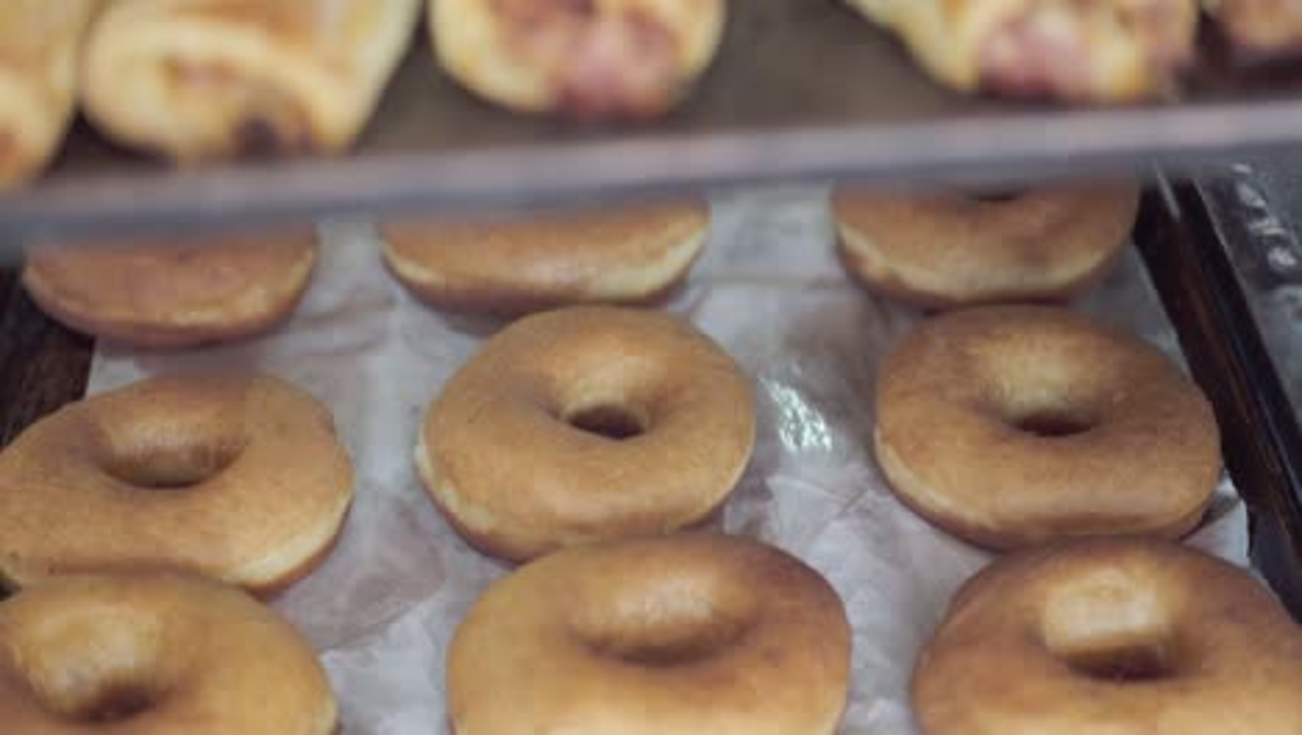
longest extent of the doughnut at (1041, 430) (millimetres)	93
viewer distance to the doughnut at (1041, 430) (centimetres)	76.3
